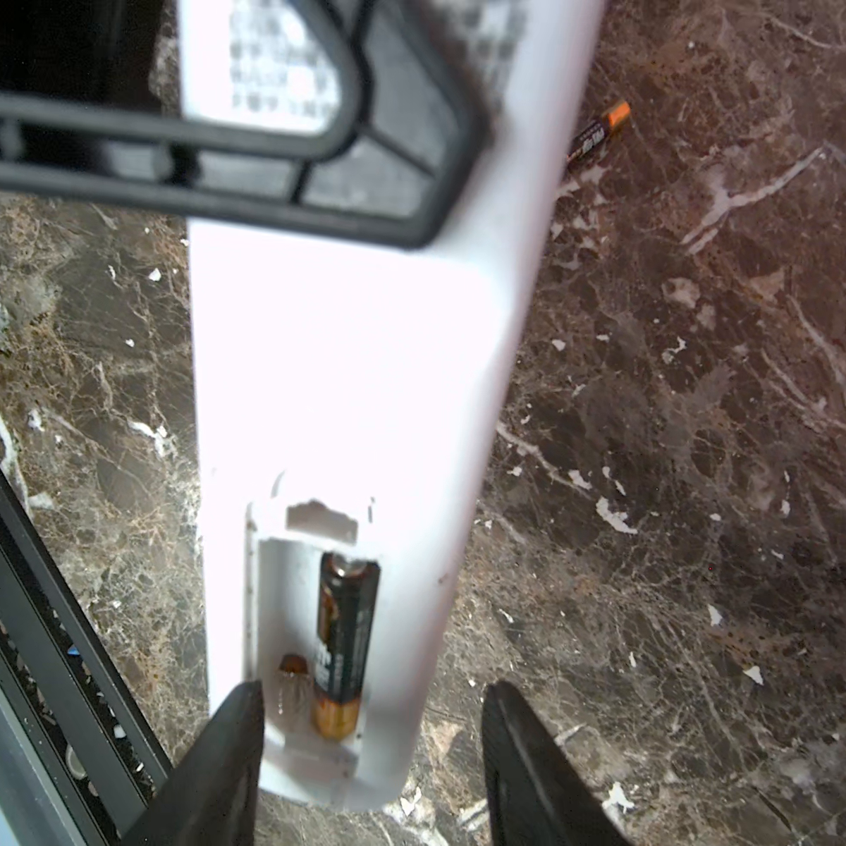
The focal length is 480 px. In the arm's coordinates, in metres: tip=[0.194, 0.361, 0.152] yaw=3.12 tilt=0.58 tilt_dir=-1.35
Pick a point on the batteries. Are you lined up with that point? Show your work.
Batteries: pixel (342, 644)
Where the gripper would land: (364, 711)
Offset right in the picture: about -0.003 m
Offset up in the picture: about 0.015 m
Picture right, in the arm's axes = (cos(yaw), sin(yaw)) = (cos(3.12), sin(3.12)) = (-1.000, 0.022)
Picture up, in the arm's axes = (-sin(yaw), cos(yaw)) = (-0.022, -1.000)
Move = offset right * picture right + offset up * picture up = -0.003 * (-1.000, 0.022) + 0.015 * (-0.022, -1.000) = (0.003, -0.015) m
Goal = tip + move = (0.194, 0.361) + (0.003, -0.015) = (0.197, 0.346) m
Distance to move = sqrt(0.003^2 + (-0.015)^2) = 0.015 m
Lined up (within 0.02 m)? 0.015 < 0.02, so yes
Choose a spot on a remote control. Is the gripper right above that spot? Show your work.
Remote control: pixel (342, 351)
Where the gripper would land: (364, 711)
Offset right in the picture: about 0.002 m
Offset up in the picture: about 0.059 m
Picture right, in the arm's axes = (cos(yaw), sin(yaw)) = (cos(3.12), sin(3.12)) = (-1.000, 0.022)
Picture up, in the arm's axes = (-sin(yaw), cos(yaw)) = (-0.022, -1.000)
Move = offset right * picture right + offset up * picture up = 0.002 * (-1.000, 0.022) + 0.059 * (-0.022, -1.000) = (-0.003, -0.059) m
Goal = tip + move = (0.194, 0.361) + (-0.003, -0.059) = (0.191, 0.302) m
Distance to move = sqrt((-0.003)^2 + (-0.059)^2) = 0.059 m
Lined up (within 0.02 m)? 0.059 >= 0.02, so no
